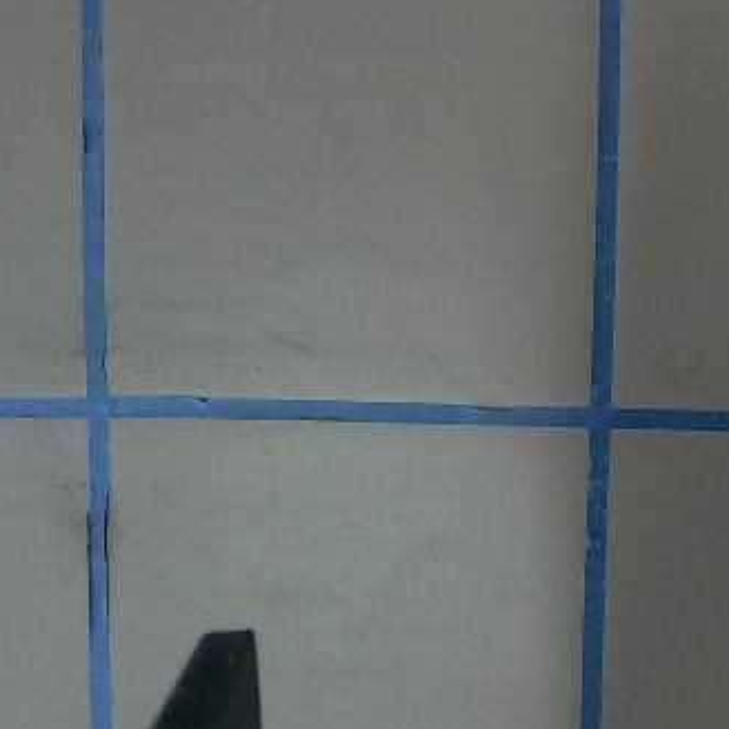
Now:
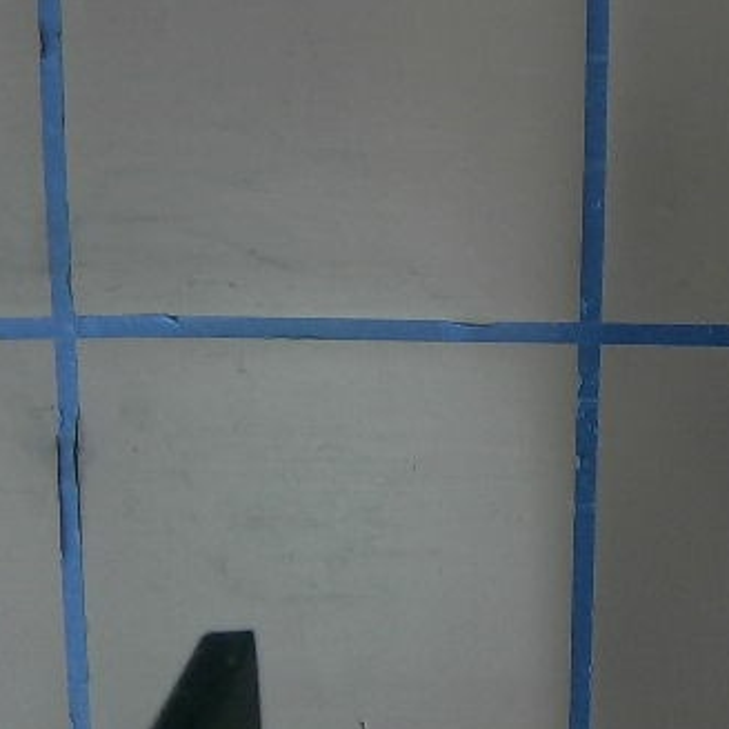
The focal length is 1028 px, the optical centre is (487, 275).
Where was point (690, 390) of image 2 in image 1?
[695, 472]
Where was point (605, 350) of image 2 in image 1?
[615, 434]
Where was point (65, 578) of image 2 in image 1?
[92, 651]
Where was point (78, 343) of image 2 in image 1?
[111, 423]
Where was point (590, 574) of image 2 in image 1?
[599, 650]
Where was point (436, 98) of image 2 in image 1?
[456, 195]
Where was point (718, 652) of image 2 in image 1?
[723, 728]
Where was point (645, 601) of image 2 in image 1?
[652, 677]
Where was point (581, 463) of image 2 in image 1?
[591, 542]
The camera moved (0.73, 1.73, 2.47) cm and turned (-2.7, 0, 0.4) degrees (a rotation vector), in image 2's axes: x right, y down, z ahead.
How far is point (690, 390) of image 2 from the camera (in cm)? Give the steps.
Match in image 1: (695, 472)
Lens distortion: small
Corrected for the turn = (695, 472) rotated by (2.7, 0, -0.4) degrees = (695, 421)
Parallax in y = 421 - 390 = 31 px
Pixels from centre = 421 - 275 = 146 px
Depth = (focal length * move down - pixels from centre * move ahead) / parallax = (1028 * 1.73 - 146 * 2.47) / 31 = (1778.44 - 360.62) / 31 = 1417.82 / 31 = 45.7 cm
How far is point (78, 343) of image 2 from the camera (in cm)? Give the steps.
Match in image 1: (111, 423)
Lens distortion: small
Corrected for the turn = (111, 423) rotated by (2.7, 0, -0.4) degrees = (114, 376)
Parallax in x = 114 - 78 = 36 px
Pixels from centre = 114 - 487 = -373 px
Depth = (focal length * move right - pixels from centre * move ahead) / parallax = (1028 * 0.73 - (-373) * 2.47) / 36 = (750.44 - (-921.31)) / 36 = 1671.75 / 36 = 46.4 cm
